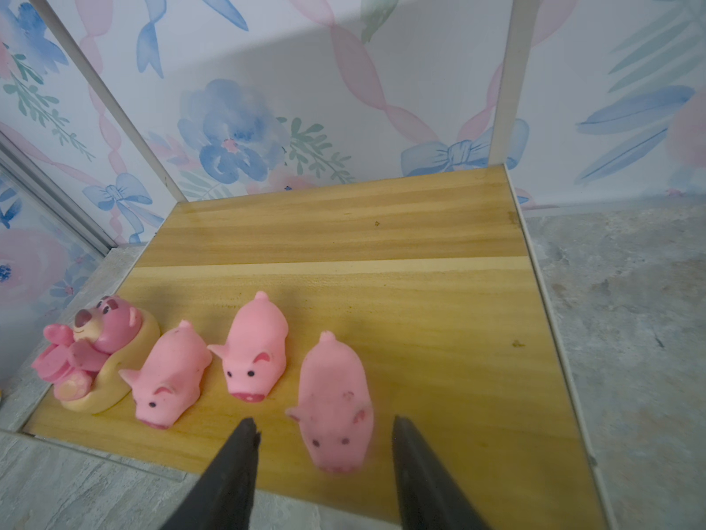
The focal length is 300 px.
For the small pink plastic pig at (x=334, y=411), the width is 3.1 centimetres.
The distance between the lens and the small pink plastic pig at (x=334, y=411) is 11.3 centimetres.
